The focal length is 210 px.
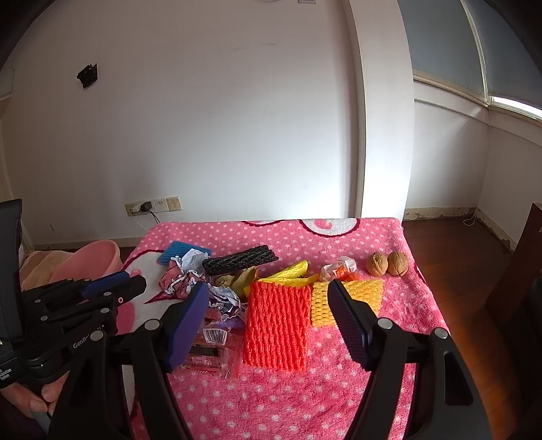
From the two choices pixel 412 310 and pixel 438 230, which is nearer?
pixel 412 310

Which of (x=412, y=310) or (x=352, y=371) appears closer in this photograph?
(x=352, y=371)

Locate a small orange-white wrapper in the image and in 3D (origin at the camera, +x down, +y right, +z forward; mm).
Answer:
(340, 268), at (46, 85, 237)

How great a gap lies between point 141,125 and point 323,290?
1.18 m

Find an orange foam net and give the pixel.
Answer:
(278, 325)

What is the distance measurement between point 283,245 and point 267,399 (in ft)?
0.79

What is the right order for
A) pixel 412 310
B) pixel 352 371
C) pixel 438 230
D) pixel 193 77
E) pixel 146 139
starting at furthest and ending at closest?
1. pixel 438 230
2. pixel 146 139
3. pixel 193 77
4. pixel 412 310
5. pixel 352 371

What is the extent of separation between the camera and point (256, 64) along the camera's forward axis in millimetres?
727

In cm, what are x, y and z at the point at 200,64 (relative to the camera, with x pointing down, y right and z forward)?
(-78.2, -32.5, 71.8)

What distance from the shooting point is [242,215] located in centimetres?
115.6

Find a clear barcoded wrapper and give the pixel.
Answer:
(213, 338)

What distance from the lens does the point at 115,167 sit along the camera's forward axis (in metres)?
0.99

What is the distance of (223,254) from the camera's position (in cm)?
34.7

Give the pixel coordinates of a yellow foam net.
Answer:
(371, 293)

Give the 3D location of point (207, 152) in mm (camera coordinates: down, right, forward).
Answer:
(-389, -311, 965)

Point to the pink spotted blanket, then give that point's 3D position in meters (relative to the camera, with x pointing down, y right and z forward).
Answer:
(305, 399), at (0.158, 0.033, 0.145)

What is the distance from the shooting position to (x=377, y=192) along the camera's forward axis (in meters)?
0.93

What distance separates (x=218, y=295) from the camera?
21.7 cm

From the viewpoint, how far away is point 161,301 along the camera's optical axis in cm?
26.6

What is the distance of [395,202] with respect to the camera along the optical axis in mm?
944

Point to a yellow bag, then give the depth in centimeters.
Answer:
(291, 270), 26.8 centimeters

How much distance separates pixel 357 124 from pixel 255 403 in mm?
1075

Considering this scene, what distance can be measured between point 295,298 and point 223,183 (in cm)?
94.5
